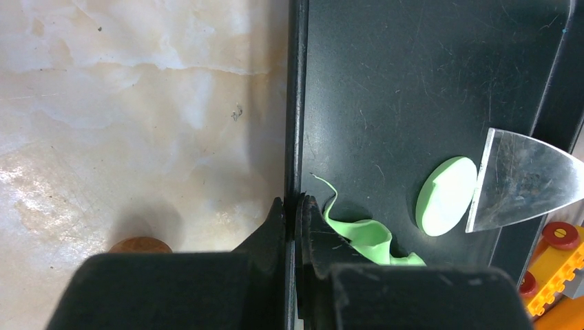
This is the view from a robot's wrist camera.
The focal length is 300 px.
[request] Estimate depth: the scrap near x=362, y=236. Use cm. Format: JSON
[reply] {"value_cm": 18.2}
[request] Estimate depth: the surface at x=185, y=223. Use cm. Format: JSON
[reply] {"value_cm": 14.4}
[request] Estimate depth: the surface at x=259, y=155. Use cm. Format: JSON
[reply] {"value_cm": 14.8}
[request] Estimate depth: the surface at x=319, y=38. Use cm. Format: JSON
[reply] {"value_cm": 13.9}
